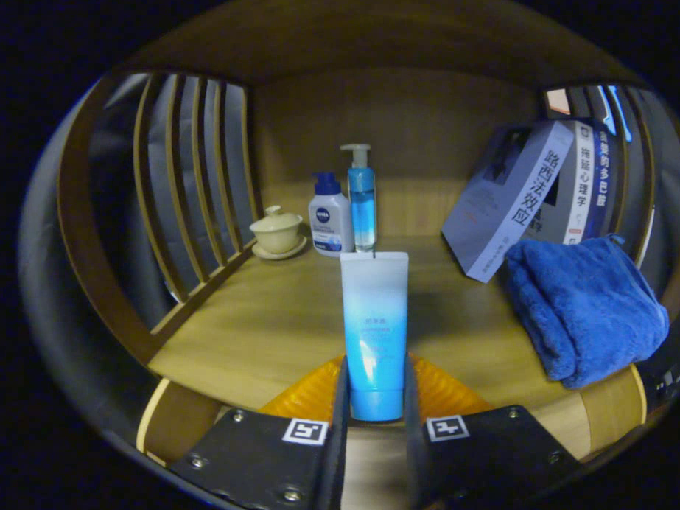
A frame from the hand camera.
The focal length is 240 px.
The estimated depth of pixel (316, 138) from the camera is 35.7 cm.
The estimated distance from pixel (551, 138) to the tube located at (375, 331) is 28.0 cm.
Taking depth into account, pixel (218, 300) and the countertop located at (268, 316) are 8.8 cm apart.
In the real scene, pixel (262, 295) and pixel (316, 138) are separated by 29.0 cm, point to point.
